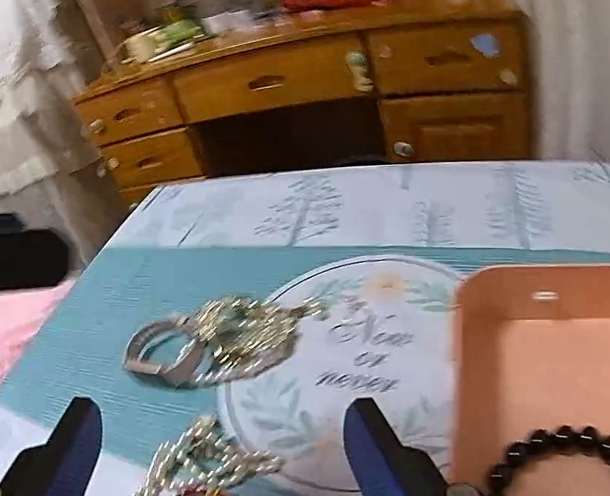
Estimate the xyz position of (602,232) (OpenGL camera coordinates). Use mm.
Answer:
(261, 19, -329)

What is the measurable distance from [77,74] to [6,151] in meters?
0.336

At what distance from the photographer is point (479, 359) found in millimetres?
264

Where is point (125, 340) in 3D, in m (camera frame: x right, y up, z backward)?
(-0.154, -0.080, -0.362)

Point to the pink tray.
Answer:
(566, 361)

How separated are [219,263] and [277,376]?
0.497 feet

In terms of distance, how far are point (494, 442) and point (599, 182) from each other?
0.305 metres

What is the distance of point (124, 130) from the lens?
116.2 centimetres

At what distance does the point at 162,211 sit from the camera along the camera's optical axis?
0.531 metres

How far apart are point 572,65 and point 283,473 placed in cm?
64.7

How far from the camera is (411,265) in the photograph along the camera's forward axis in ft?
1.165

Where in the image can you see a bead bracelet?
(563, 477)

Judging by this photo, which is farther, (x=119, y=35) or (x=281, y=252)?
(x=119, y=35)

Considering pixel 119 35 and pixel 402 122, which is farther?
pixel 119 35

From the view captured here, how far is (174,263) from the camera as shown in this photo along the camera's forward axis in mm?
437

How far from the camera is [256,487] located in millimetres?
234

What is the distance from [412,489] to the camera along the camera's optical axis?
8.0cm

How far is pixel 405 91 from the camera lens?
0.935 m

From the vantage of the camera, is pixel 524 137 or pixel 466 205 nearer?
pixel 466 205
